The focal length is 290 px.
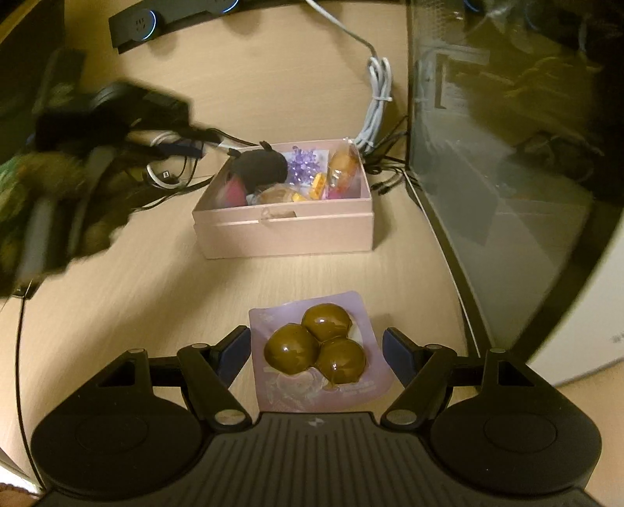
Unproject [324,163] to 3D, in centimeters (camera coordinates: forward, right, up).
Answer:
(44.7, 1.9, 15.0)

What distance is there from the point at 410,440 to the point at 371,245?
0.277m

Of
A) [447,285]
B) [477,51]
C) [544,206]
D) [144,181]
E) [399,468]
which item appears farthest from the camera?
[144,181]

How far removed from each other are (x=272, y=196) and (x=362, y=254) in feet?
0.428

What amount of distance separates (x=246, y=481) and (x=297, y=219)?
269 mm

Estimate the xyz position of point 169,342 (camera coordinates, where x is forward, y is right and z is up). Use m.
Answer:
(0.253, -0.142, -0.084)

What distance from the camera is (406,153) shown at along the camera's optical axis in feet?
1.305

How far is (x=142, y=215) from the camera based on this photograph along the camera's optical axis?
1.470 ft

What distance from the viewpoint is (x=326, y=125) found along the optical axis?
0.456 m

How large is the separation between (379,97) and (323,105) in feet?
0.329

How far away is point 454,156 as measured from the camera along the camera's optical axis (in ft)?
0.815

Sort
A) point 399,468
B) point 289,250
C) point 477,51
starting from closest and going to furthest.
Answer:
point 399,468 < point 477,51 < point 289,250

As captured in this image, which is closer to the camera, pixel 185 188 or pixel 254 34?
pixel 254 34

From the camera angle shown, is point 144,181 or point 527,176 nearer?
point 527,176

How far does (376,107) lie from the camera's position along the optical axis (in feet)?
1.278

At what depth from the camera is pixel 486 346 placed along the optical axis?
0.598ft

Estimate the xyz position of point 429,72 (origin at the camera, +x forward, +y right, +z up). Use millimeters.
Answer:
(305, 155, 246)

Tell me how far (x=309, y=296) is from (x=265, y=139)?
0.322m

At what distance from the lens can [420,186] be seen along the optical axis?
0.355m

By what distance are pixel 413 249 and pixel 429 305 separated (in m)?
0.081

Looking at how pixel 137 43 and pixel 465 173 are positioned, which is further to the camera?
pixel 137 43

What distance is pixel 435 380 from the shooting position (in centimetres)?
6.8

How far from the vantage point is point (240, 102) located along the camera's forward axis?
1.420 ft
